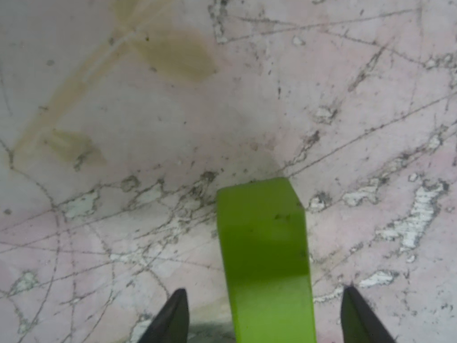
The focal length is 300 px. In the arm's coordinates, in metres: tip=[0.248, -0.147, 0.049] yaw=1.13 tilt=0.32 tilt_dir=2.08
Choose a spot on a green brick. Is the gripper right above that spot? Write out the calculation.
Green brick: pixel (261, 212)
Going straight down, the gripper lands at: (261, 287)
Error right in the picture: about 0.000 m
Error up in the picture: about 0.023 m
Picture right, in the arm's axes = (cos(yaw), sin(yaw)) = (cos(1.13), sin(1.13)) = (0.427, 0.904)
Picture up, in the arm's axes = (-sin(yaw), cos(yaw)) = (-0.904, 0.427)
Move = error right * picture right + error up * picture up = 0.000 * (0.427, 0.904) + 0.023 * (-0.904, 0.427) = (-0.021, 0.010) m
Target = tip + move = (0.248, -0.147) + (-0.021, 0.010) = (0.227, -0.137) m
Distance to move = sqrt((-0.021)^2 + 0.010^2) = 0.023 m
Lined up (within 0.02 m)? 0.023 >= 0.02, so no
